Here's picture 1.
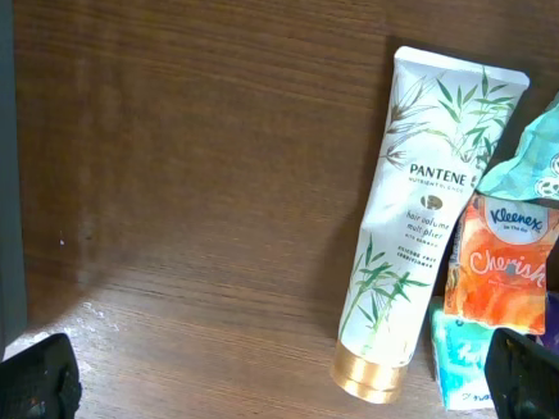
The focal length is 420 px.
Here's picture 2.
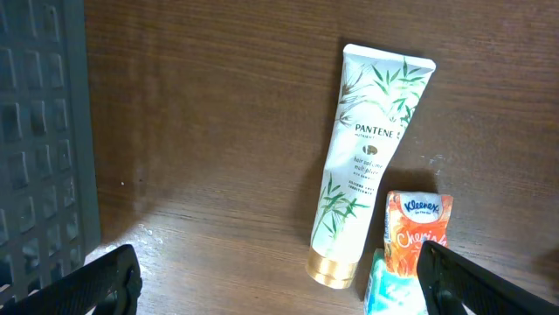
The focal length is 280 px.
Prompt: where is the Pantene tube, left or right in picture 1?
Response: Right.

